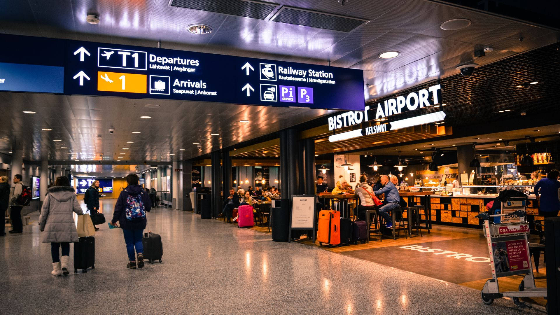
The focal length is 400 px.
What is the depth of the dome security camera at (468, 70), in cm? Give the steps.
Edges: (456, 67), (478, 66)
True size ≈ 30.0 cm
Apparent size = sqrt((478 - 456)^2 + (67 - 66)^2) = 22 px
Distance = focal length * true size / apparent size = 400 * 30.0 / 22 = 545.5 cm
